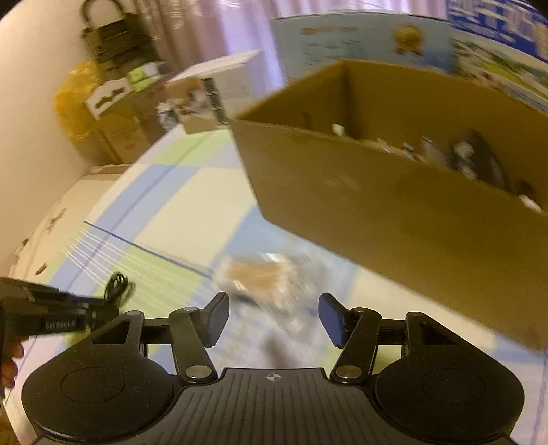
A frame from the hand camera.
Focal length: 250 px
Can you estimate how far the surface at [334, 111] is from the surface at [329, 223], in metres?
0.193
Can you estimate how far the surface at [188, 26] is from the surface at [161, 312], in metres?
1.717
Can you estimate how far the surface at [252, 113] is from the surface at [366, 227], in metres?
0.143
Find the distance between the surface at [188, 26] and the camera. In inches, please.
44.9
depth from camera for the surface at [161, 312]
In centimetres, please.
24.4
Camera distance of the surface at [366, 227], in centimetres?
18.5
